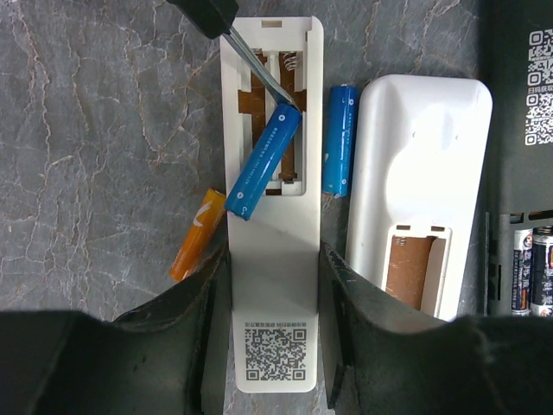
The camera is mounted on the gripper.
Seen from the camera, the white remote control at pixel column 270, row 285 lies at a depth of 13 centimeters.
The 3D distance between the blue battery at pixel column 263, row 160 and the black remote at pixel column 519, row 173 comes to 10 centimeters.
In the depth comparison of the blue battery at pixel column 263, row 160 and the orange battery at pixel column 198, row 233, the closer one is the blue battery.
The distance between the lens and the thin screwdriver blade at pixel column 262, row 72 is 11 centimeters.
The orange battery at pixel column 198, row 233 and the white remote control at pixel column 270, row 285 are 4 centimeters apart.
